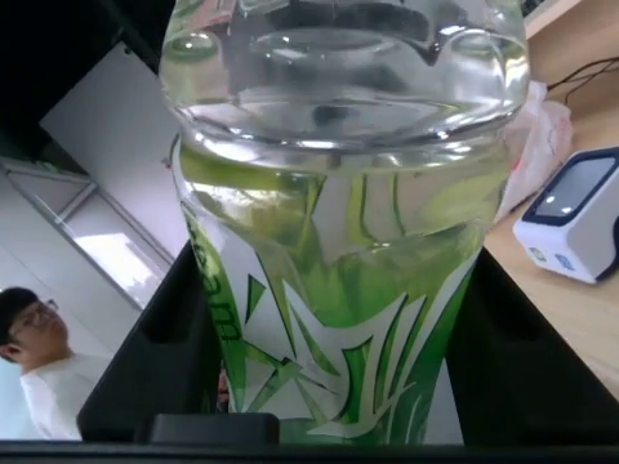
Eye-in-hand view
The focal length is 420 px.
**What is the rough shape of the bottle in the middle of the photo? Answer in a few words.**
roughly cylindrical

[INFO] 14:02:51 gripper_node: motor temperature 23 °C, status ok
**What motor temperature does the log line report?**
The log line reports a motor temperature of 23 °C.

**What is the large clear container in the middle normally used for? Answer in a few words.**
holding a drink

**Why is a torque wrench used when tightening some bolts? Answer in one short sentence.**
It lets you tighten a bolt to a set torque so it is neither too loose nor too tight.

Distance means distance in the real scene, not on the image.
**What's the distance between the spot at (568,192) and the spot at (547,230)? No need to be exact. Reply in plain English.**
From the spot at (568,192) to the spot at (547,230) it is 2 in.

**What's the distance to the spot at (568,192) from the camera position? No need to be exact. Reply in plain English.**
From where the picture was taken, the spot at (568,192) is about 17 in away.

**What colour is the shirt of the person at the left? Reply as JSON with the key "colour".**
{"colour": "white"}

